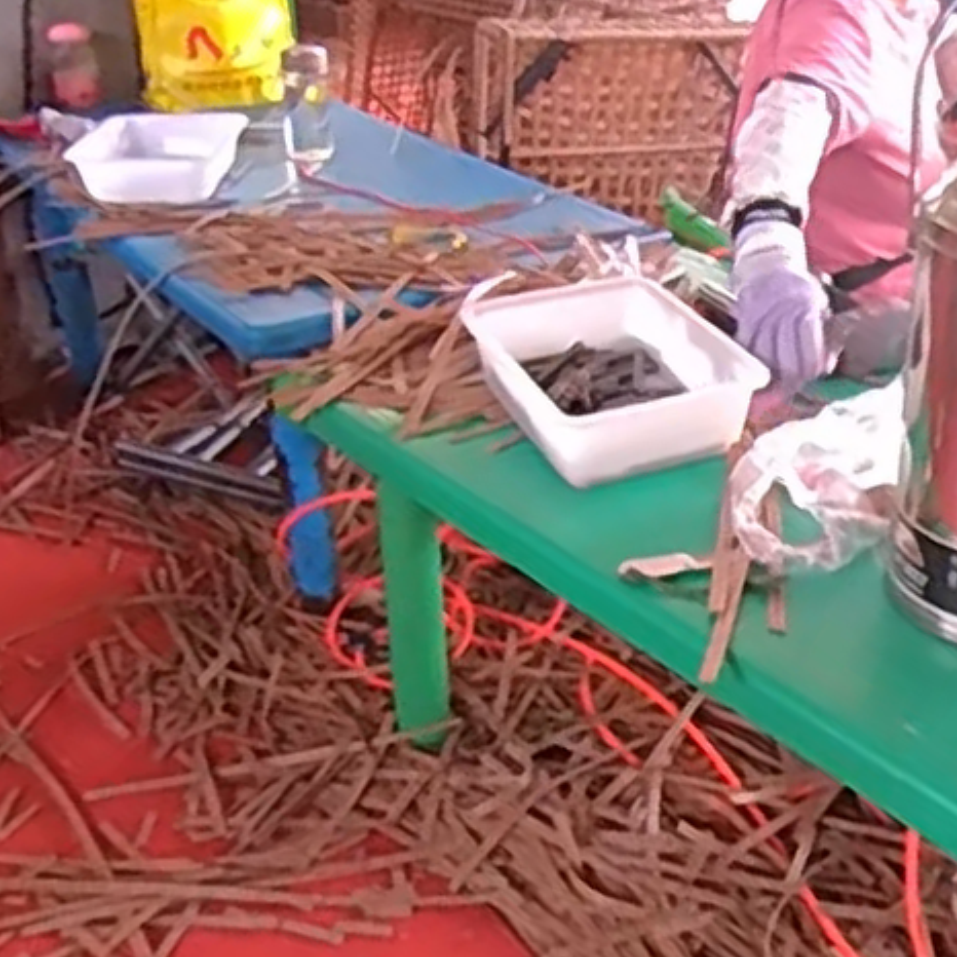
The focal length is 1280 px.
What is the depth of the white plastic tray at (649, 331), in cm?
117.3
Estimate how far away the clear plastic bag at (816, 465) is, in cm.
99.6
